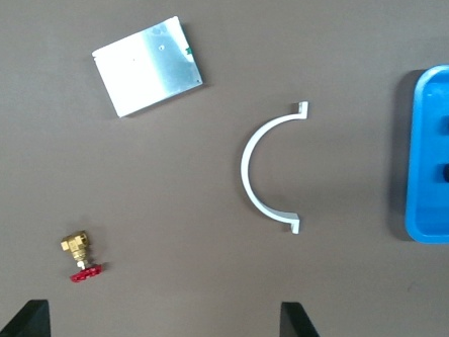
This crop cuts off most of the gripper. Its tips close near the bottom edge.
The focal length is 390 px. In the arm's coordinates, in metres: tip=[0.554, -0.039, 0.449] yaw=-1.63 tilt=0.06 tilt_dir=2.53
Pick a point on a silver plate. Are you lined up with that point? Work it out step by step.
Silver plate: at (149, 67)
Where the gripper would land: (192, 174)
Error right in the picture: about -0.057 m
Error up in the picture: about 0.159 m
Picture right, in the arm's axes = (cos(yaw), sin(yaw)) = (cos(-1.63), sin(-1.63)) = (-0.059, -0.998)
Picture up, in the arm's axes = (-sin(yaw), cos(yaw)) = (0.998, -0.059)
Move = error right * picture right + error up * picture up = -0.057 * (-0.059, -0.998) + 0.159 * (0.998, -0.059) = (0.162, 0.048) m
Goal = tip + move = (0.554, -0.039) + (0.162, 0.048) = (0.716, 0.009) m
Length of the move = sqrt(0.162^2 + 0.048^2) = 0.169 m
Lined up (within 0.02 m)? 0.169 >= 0.02, so no
